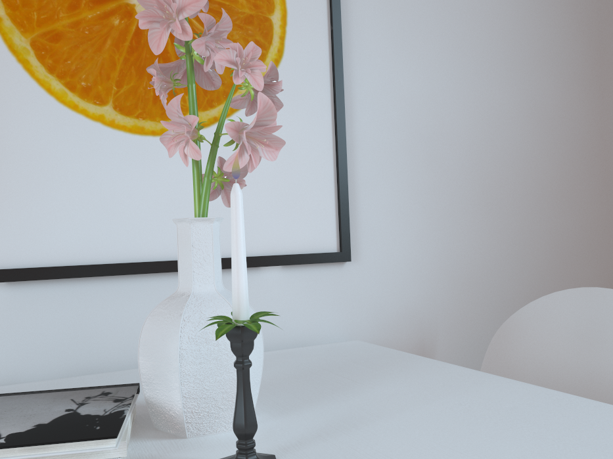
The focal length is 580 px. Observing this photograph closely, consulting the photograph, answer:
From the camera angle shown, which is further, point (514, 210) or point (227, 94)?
point (514, 210)

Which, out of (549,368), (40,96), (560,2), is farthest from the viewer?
(560,2)

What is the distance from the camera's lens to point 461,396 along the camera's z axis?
2.48 ft

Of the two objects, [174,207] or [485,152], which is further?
[485,152]

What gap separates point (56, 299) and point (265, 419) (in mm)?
482

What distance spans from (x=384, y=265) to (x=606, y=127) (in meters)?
0.83

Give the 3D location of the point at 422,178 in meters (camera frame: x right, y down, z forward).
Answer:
(0.26, -0.12, 1.33)

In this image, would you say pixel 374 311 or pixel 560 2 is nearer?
pixel 374 311

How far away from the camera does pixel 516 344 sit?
120 cm

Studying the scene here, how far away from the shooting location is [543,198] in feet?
4.93

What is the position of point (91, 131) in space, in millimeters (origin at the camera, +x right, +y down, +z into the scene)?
(-371, -169, 998)

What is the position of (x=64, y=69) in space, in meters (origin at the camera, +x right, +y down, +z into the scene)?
(-0.41, -0.27, 0.98)

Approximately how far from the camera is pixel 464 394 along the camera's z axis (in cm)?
76

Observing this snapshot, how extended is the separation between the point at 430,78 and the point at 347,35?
0.23 meters

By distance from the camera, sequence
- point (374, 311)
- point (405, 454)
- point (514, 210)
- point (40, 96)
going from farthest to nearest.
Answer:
point (514, 210) → point (374, 311) → point (40, 96) → point (405, 454)

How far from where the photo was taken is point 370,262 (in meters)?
1.26

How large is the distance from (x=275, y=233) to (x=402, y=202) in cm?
32

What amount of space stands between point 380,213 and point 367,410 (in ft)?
2.06

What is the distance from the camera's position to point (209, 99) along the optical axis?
3.60 ft

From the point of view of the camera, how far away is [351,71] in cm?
125

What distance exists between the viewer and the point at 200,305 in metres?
0.65

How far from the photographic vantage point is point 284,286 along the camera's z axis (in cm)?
117

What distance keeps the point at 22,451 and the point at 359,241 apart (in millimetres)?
839
